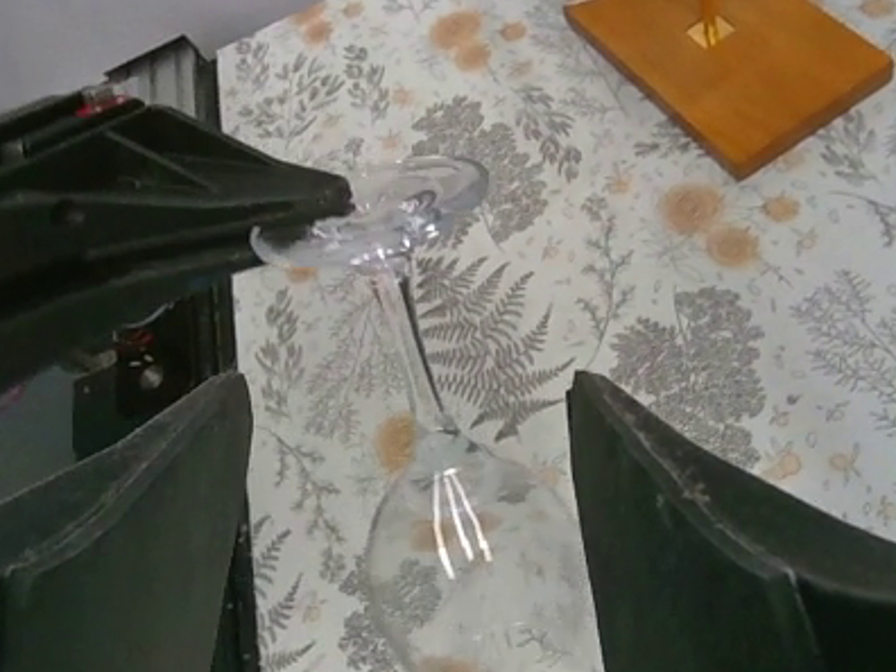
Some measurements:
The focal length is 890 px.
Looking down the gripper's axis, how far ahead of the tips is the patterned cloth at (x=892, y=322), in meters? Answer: 0.216
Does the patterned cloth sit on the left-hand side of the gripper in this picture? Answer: no
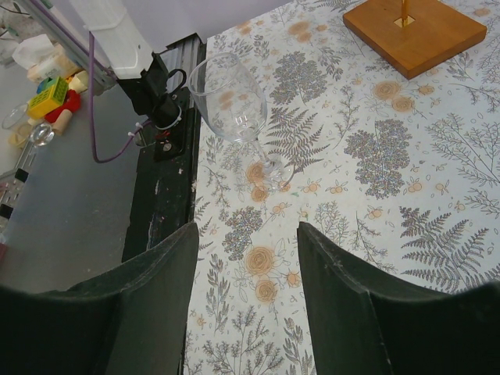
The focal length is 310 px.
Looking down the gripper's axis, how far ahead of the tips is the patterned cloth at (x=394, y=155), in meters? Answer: 0.223
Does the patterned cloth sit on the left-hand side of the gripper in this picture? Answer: no
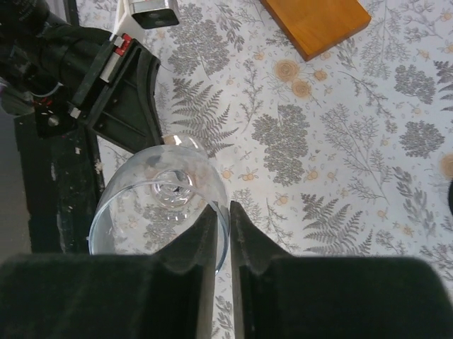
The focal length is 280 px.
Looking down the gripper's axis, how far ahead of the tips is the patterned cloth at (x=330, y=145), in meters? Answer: 0.225
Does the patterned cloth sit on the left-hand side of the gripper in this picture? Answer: no
